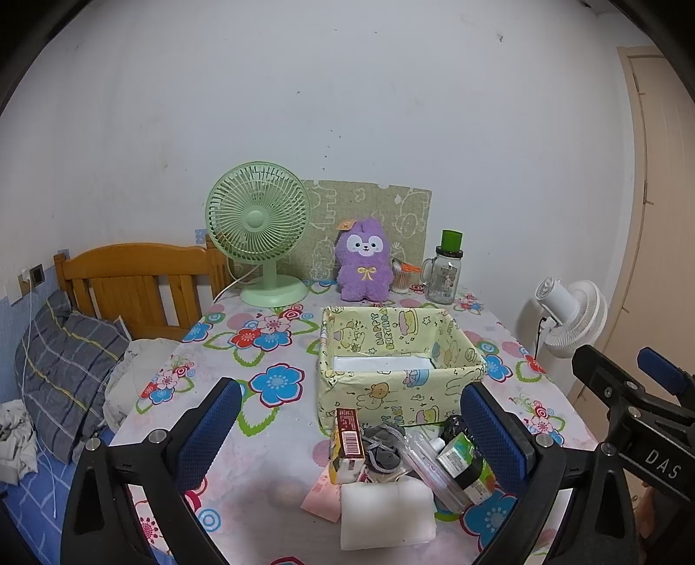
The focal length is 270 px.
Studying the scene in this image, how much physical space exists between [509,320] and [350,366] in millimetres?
756

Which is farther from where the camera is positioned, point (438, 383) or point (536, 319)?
point (536, 319)

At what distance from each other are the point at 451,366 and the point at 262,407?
0.884 feet

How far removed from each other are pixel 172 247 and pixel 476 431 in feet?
2.797

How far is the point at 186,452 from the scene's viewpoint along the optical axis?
0.198 feet

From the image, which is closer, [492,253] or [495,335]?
[495,335]

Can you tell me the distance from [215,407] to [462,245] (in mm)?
801

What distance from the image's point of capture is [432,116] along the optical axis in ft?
1.915

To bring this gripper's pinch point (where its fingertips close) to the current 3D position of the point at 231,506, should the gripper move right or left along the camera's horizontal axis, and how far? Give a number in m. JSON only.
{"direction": "left", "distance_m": 0.120}

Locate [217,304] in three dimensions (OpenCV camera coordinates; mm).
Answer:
(-318, 3, 587)

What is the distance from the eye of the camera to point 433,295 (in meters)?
0.671

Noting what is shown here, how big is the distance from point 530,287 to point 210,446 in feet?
3.393

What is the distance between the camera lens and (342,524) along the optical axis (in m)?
0.181

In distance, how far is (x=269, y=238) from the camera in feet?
1.629

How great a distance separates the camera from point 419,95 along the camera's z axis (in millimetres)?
554

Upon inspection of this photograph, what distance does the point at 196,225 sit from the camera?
67.1 centimetres

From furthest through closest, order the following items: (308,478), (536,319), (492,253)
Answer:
(536,319), (492,253), (308,478)

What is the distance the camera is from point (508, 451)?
64 millimetres

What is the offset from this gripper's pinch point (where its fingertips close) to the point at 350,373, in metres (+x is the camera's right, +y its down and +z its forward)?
(0.001, 0.035, 0.131)

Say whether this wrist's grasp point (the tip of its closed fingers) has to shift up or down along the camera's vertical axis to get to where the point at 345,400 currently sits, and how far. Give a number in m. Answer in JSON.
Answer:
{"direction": "down", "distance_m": 0.068}

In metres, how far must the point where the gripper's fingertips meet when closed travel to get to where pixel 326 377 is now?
0.137

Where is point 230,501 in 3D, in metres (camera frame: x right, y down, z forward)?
(-0.123, 0.203, 0.199)

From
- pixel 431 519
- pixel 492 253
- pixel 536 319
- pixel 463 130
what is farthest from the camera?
pixel 536 319

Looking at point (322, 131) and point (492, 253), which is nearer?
point (322, 131)

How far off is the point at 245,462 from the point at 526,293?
98.7 centimetres

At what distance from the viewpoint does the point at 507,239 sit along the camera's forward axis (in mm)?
743

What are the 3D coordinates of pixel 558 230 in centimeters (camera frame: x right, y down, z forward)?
(76.2, -26.9, 73.0)
